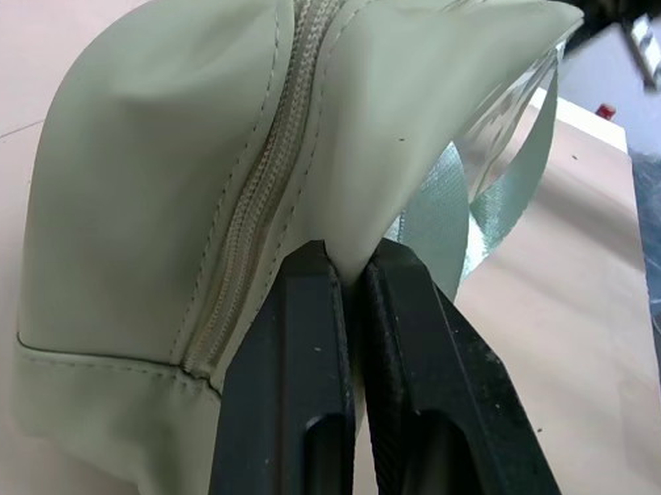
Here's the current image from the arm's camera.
Report the depth value at the point at (570, 251). Measure in cm. Round it. Don't use digits. Forty centimetres
Can you tell if the point at (120, 167) is more than 20 centimetres away from the camera? Return a boolean. False
Depth check: is the point at (613, 179) in front of the point at (609, 406) from the camera's point of view? Return a boolean. False
Less than 30 centimetres from the camera: is that where the point at (34, 483) is? Return a boolean. True
Determine whether the point at (199, 414) is positioned farther from the camera than the point at (561, 427). Return a boolean. False
